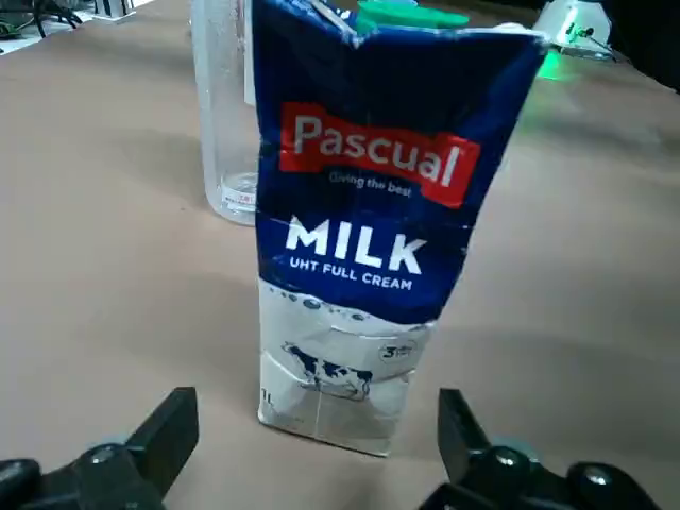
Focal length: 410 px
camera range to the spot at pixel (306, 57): 10.4 cm
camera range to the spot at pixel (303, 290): 14.6 cm
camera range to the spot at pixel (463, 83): 9.9 cm
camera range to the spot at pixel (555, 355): 29.0 cm
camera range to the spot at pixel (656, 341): 31.5 cm
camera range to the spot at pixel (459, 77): 9.8 cm
